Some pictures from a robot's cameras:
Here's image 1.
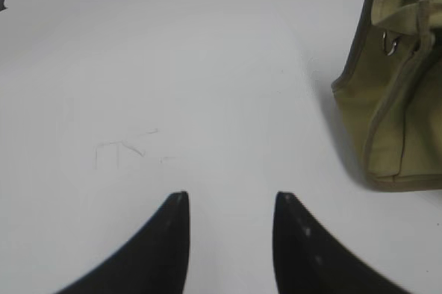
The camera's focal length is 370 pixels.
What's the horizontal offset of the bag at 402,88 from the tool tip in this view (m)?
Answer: Right: 0.155 meters.
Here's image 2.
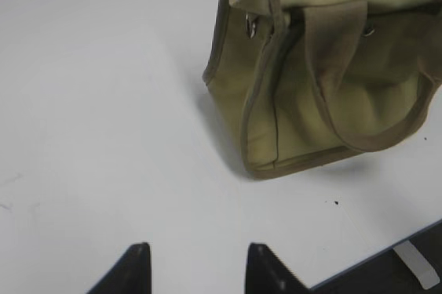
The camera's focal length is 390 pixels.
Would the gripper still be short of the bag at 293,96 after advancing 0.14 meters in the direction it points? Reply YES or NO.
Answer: YES.
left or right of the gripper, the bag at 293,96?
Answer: Right.
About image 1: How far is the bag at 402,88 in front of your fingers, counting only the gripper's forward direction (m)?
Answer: ~0.217 meters.
